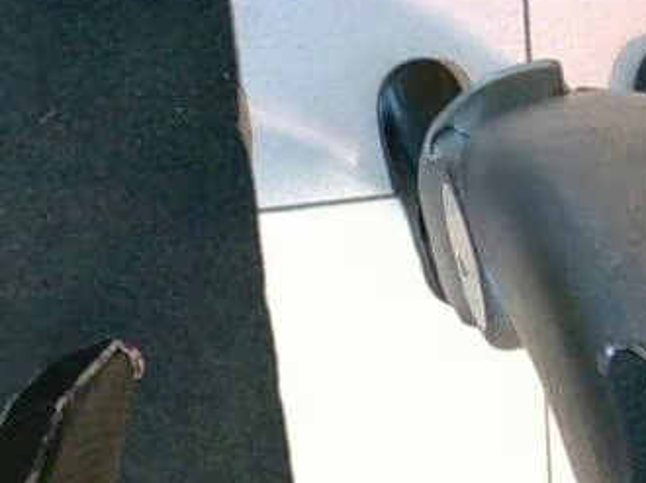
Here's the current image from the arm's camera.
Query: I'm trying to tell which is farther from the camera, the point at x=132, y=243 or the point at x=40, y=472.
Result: The point at x=132, y=243.
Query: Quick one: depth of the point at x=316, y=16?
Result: 62.2 cm.
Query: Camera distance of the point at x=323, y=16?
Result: 62.2 cm.
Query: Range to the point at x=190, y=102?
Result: 62.5 cm.
